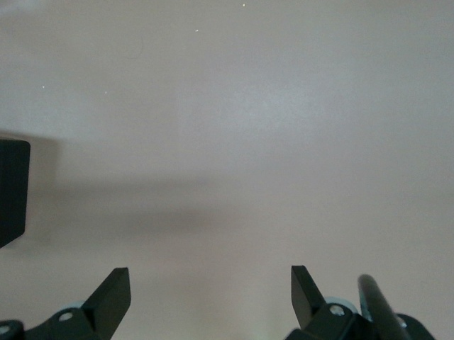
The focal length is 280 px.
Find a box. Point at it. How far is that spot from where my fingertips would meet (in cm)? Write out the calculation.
Where the fingertips would meet: at (210, 270), depth ≈ 16.4 cm
Box: at (10, 188), depth ≈ 57.3 cm
Forward = object depth - fingertip depth = 57.3 - 16.4 = 40.9 cm
Right of the fingertips ≈ -44.9 cm
Down from the fingertips ≈ -2.2 cm
Straight-line distance = √(forward² + right² + down²) = √(40.9² + (-44.9)² + (-2.2)²) = 60.8 cm
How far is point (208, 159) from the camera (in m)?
0.63
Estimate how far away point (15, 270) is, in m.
0.66
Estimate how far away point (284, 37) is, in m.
0.60
